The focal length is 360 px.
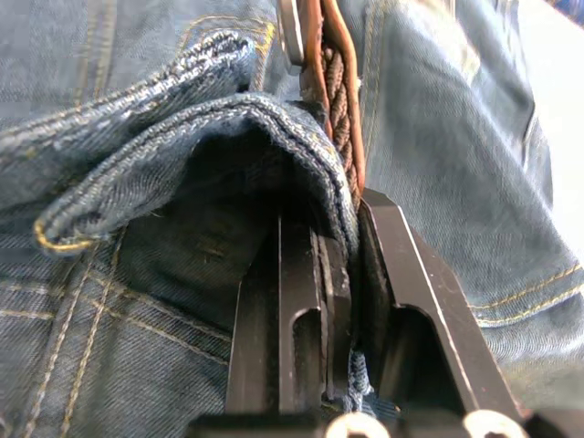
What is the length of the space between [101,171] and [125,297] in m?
0.037

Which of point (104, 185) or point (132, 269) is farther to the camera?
point (132, 269)

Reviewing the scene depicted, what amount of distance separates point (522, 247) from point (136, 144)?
0.108m

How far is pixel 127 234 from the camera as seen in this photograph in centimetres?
9.1

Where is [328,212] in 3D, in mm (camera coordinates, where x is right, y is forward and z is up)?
(7, 68, 1)

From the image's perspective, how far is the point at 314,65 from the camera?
0.071 metres

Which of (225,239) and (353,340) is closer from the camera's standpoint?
(353,340)

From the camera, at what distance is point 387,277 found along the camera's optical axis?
6.1cm

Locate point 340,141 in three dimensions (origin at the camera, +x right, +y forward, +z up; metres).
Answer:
(0.010, 0.074, 0.015)

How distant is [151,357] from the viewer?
0.081m

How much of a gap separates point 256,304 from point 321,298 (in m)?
0.011

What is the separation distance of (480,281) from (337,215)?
6.2 centimetres

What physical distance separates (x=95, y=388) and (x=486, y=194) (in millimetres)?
117

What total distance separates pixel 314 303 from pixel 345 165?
2.9cm

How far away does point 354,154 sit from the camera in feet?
0.245

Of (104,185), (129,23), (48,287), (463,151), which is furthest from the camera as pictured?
(129,23)

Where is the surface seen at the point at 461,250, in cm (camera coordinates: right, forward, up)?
(5.1, 10.7, -1.1)

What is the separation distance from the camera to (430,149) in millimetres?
122

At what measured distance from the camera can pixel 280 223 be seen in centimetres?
7.0

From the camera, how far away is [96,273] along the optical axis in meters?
0.085

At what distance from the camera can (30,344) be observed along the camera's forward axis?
76mm

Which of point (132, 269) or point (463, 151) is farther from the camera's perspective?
point (463, 151)

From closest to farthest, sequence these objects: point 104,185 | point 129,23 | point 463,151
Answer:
point 104,185
point 463,151
point 129,23
